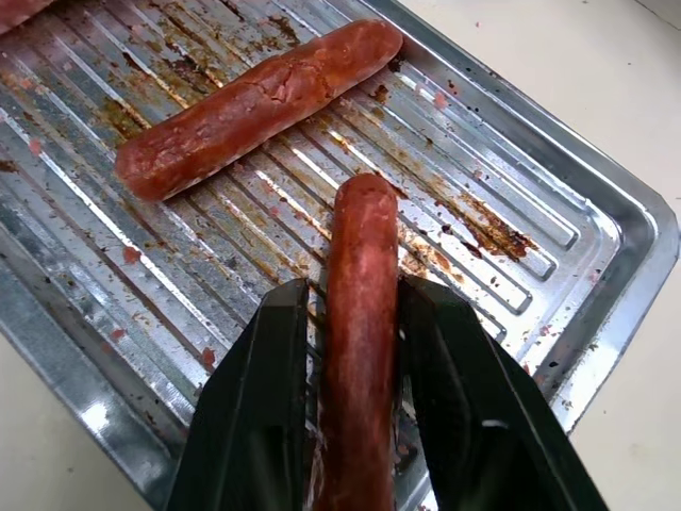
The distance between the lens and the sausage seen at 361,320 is 88 mm.
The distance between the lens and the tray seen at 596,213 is 133 mm.
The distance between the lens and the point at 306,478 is 83 mm.
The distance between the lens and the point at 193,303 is 104 mm.
